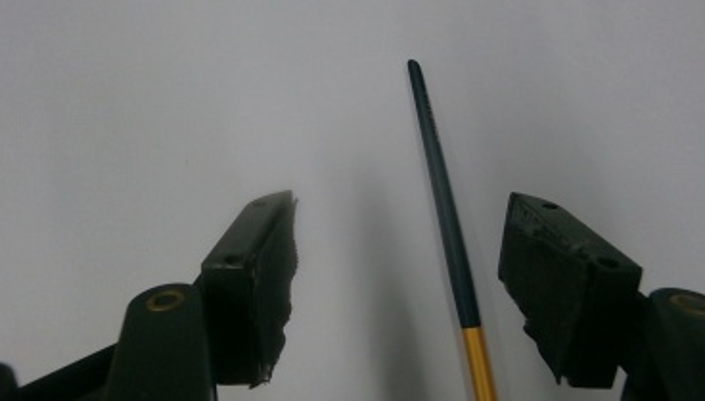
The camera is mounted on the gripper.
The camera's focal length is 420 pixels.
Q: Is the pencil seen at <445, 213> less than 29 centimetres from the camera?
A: yes
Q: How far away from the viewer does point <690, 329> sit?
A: 6.0 centimetres, roughly.
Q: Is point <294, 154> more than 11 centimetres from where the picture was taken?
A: yes
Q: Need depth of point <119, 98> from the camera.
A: 17.9 centimetres from the camera.
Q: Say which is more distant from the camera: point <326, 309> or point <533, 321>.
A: I think point <326, 309>.
